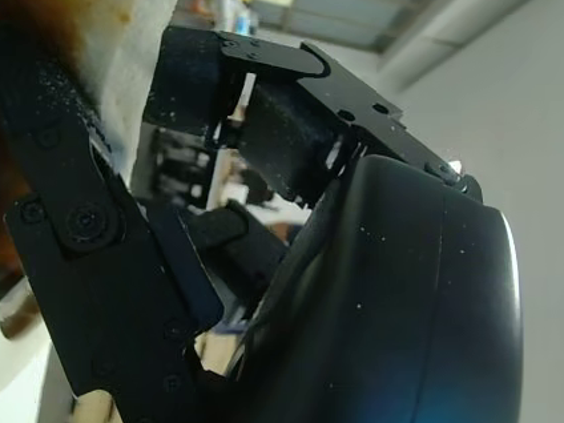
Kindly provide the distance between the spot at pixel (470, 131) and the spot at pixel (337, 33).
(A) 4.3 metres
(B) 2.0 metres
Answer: B
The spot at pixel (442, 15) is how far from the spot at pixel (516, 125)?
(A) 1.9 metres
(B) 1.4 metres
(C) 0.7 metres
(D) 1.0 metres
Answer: B
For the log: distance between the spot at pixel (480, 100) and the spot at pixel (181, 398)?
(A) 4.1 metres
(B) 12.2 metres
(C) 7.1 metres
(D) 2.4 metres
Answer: A
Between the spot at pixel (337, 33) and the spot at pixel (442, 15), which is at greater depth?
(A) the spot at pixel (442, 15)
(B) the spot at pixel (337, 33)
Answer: B
